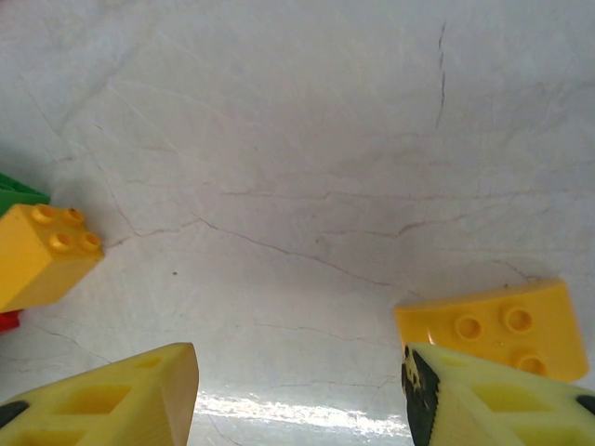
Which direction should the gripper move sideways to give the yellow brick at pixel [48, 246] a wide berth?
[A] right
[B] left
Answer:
[A]
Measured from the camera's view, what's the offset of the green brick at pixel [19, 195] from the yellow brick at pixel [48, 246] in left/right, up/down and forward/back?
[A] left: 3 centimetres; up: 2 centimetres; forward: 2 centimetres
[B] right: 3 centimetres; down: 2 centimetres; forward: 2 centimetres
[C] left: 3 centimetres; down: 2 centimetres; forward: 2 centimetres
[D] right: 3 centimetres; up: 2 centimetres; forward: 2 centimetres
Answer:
[A]
